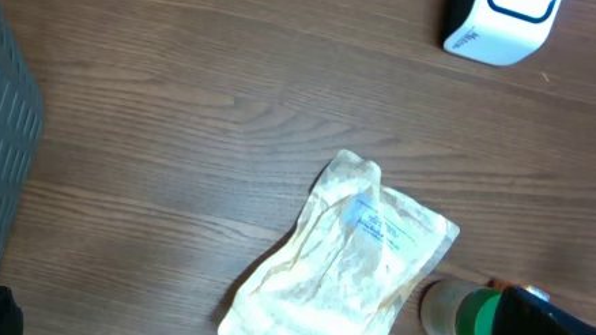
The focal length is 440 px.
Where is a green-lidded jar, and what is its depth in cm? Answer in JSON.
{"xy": [459, 304], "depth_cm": 39.1}
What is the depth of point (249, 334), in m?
0.397
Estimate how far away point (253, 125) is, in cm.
45.5
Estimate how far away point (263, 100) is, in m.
0.460
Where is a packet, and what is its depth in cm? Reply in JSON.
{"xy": [308, 320], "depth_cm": 40.9}
